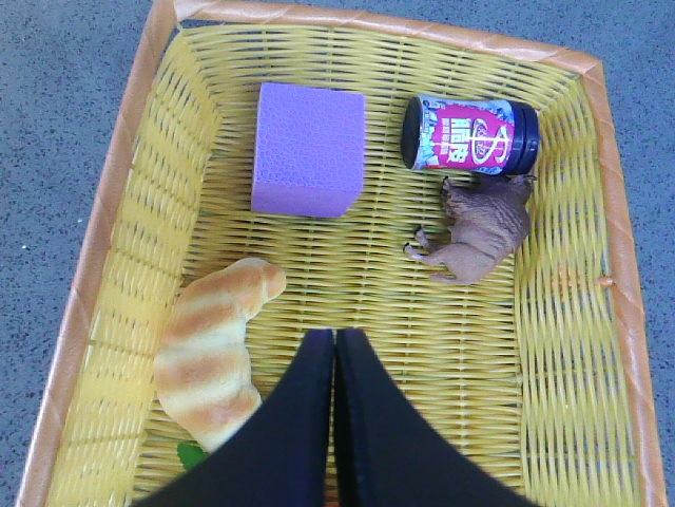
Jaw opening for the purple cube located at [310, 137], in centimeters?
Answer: 6.1 centimeters
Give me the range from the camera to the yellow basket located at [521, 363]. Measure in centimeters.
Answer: 32.5 centimeters
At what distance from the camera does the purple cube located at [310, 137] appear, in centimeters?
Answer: 29.0 centimeters
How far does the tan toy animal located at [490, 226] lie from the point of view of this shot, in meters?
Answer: 0.322 meters
